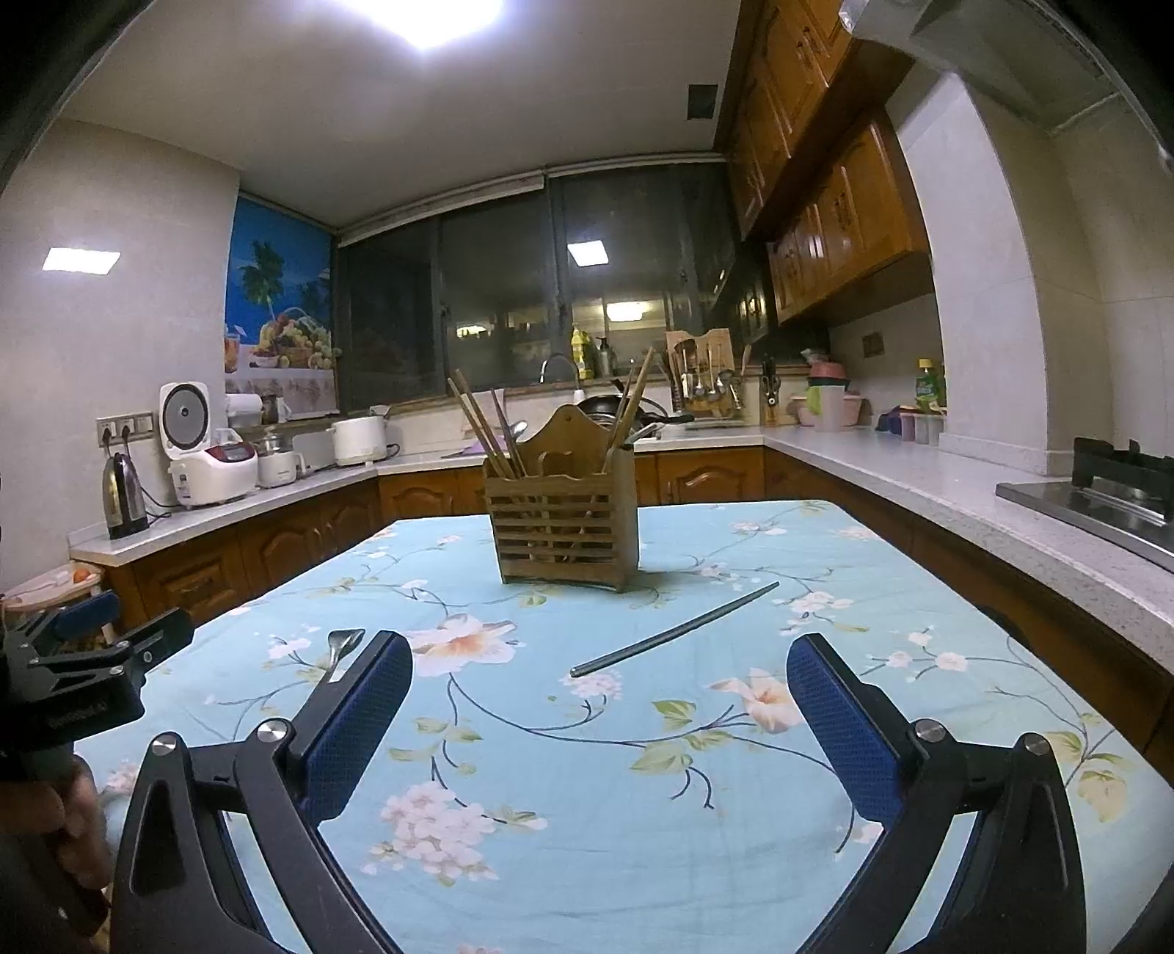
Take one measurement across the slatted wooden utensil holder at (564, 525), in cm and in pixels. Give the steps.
Real size: about 17.8 cm
Opposite edges: (555, 412), (566, 581)
Size in pixels = sqrt((566 - 555)^2 + (581 - 412)^2) = 169 px
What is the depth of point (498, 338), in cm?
211.6
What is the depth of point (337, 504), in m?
1.308
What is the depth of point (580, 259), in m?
2.038
